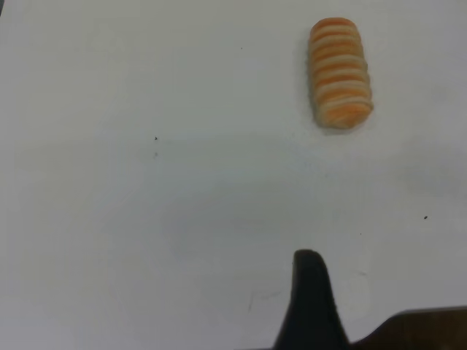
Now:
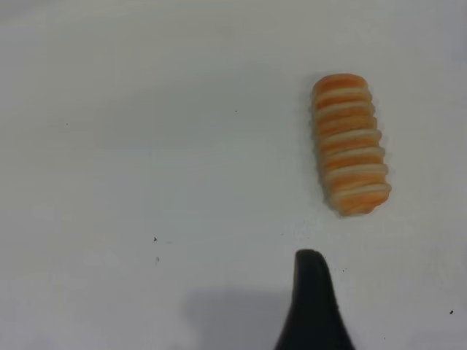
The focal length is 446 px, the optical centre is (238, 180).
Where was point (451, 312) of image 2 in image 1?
[425, 218]
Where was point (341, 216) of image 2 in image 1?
[327, 132]
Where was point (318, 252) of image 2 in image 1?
[304, 160]
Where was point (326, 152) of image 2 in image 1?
[317, 74]
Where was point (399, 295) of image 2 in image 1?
[376, 199]
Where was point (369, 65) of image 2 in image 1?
[360, 23]
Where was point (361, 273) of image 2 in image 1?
[342, 179]
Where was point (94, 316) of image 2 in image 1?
[91, 196]
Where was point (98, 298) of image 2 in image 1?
[97, 182]
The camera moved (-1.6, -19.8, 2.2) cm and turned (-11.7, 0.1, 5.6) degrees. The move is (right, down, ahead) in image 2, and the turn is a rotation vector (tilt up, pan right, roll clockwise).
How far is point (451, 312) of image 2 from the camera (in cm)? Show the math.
In image 1: (425, 218)
Lens distortion: small
With the camera's turn undone = (425, 218) rotated by (11.7, -0.1, -5.6) degrees = (424, 108)
Shift in y = 108 - 312 = -204 px
Pixels from centre = 108 - 180 = -72 px
Depth = (focal length * move down - pixels from centre * move ahead) / shift = (446 * (-19.8) - (-72) * 2.2) / (-204) = (-8830.8 - (-158.4)) / (-204) = -8672.4 / (-204) = 42.5 cm
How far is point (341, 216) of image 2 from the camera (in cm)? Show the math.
In image 1: (327, 132)
Lens distortion: small
With the camera's turn undone = (327, 132) rotated by (11.7, -0.1, -5.6) degrees = (320, 28)
Shift in y = 28 - 216 = -188 px
Pixels from centre = 28 - 180 = -152 px
Depth = (focal length * move down - pixels from centre * move ahead) / shift = (446 * (-19.8) - (-152) * 2.2) / (-188) = (-8830.8 - (-334.4)) / (-188) = -8496.4 / (-188) = 45.2 cm
